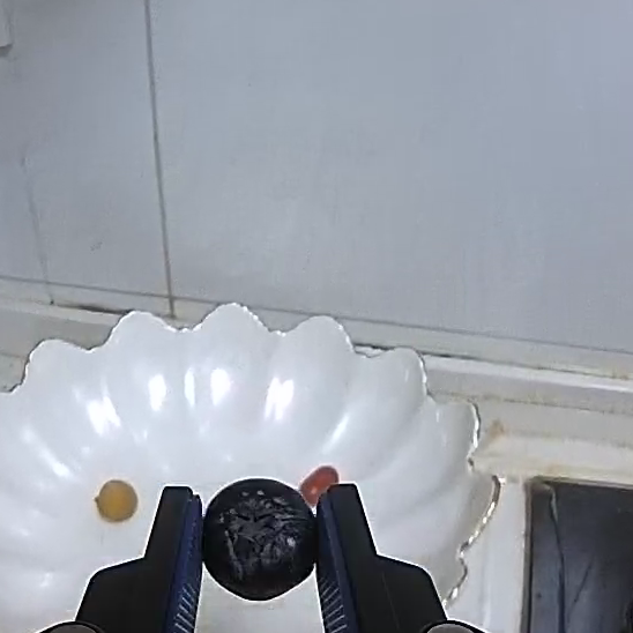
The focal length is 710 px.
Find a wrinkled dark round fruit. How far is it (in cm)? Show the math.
Location: (260, 549)
Opposite edges: (259, 479), (259, 600)
Span in the image = 600 - 479 = 121 px
Physical span ≈ 2.1 cm
Distance = focal length * physical span / span in the image = 710 * 2.1 / 121 = 12.3 cm
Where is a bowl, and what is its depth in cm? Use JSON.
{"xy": [202, 399], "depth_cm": 44.7}
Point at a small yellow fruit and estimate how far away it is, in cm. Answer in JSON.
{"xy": [118, 499], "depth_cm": 37.4}
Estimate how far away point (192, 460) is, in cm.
42.6
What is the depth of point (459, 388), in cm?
45.1
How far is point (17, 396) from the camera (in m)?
0.402
